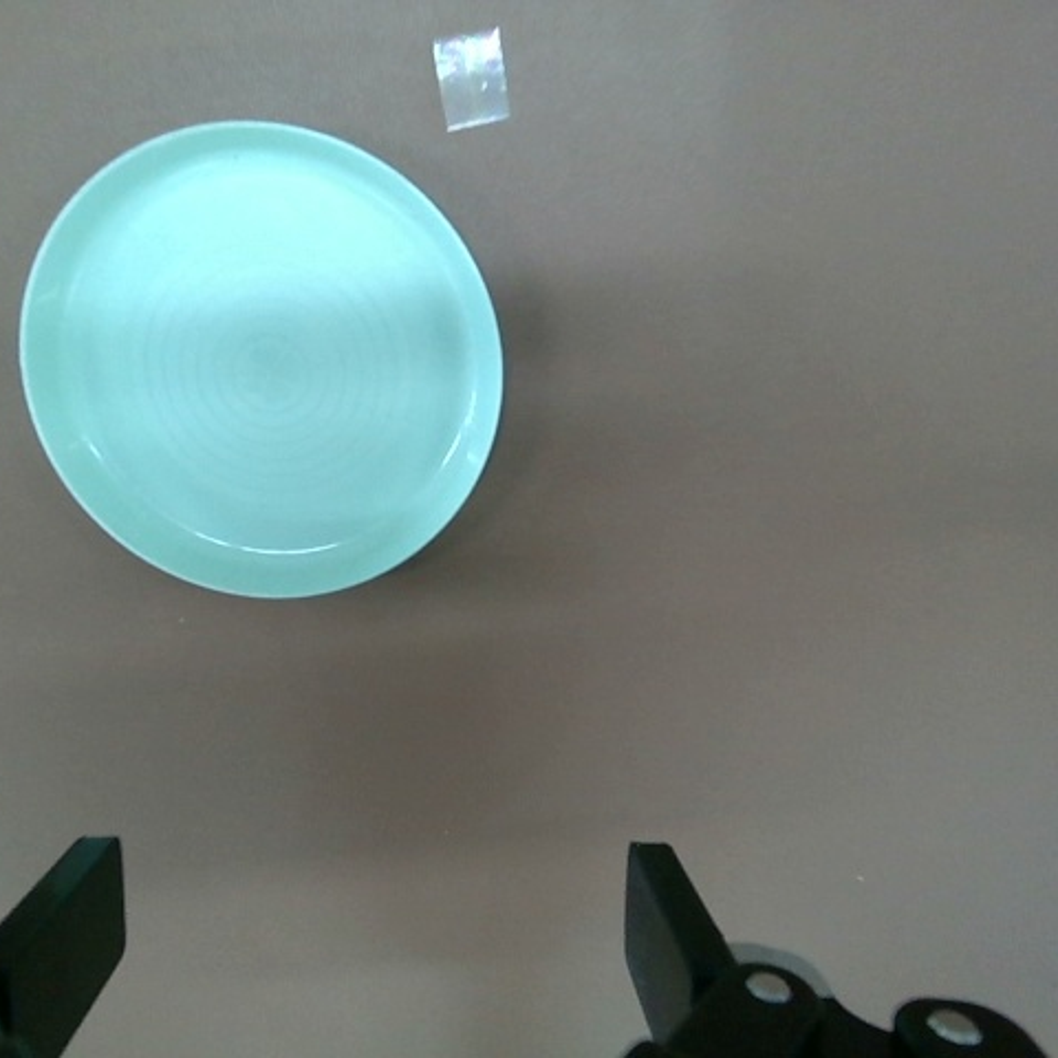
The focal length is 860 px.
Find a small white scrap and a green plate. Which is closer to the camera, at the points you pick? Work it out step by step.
Small white scrap: pixel (472, 78), depth ≈ 30.9 cm
Green plate: pixel (261, 358), depth ≈ 34.2 cm
Compare the depths: 30.9 < 34.2
Closer: small white scrap
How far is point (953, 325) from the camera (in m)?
0.348
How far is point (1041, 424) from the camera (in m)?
0.365
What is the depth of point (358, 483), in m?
0.363
